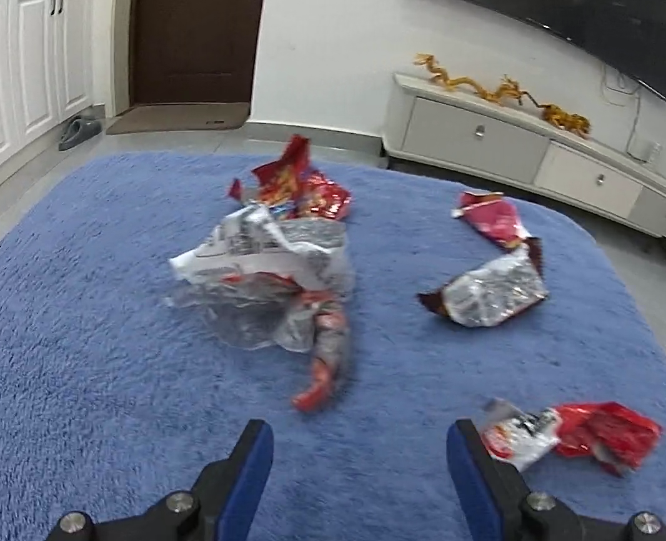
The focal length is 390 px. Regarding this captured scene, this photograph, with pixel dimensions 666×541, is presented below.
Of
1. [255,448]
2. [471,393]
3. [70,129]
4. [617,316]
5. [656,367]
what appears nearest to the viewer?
[255,448]

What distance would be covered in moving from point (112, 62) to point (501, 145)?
2.132 m

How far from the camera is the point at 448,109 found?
1.283 m

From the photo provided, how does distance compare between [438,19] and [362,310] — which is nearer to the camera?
[362,310]

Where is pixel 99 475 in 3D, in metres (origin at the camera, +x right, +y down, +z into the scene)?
(-0.105, 0.083, 0.126)

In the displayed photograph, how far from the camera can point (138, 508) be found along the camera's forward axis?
0.391 ft

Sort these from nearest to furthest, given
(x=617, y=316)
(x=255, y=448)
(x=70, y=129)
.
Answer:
(x=255, y=448)
(x=617, y=316)
(x=70, y=129)

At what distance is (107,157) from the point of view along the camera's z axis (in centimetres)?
36.1

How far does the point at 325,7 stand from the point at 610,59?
1.276 meters

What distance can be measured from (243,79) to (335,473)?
2.311m

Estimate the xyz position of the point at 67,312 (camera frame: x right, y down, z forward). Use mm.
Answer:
(-163, 19, 194)

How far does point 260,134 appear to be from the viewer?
66.46 inches

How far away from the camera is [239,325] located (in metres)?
0.195

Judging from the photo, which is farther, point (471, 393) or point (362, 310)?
point (362, 310)

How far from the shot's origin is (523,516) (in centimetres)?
6.2

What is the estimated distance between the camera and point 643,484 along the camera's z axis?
14.2 cm

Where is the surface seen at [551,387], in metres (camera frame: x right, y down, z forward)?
(0.131, 0.067, 0.195)

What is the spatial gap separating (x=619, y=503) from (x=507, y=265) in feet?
0.527

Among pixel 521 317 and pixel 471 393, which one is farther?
pixel 521 317

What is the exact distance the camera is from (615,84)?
52.07 inches

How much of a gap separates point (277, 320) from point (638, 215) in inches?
78.60

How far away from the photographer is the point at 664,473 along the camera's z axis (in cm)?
14.6

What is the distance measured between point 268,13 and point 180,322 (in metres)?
1.609
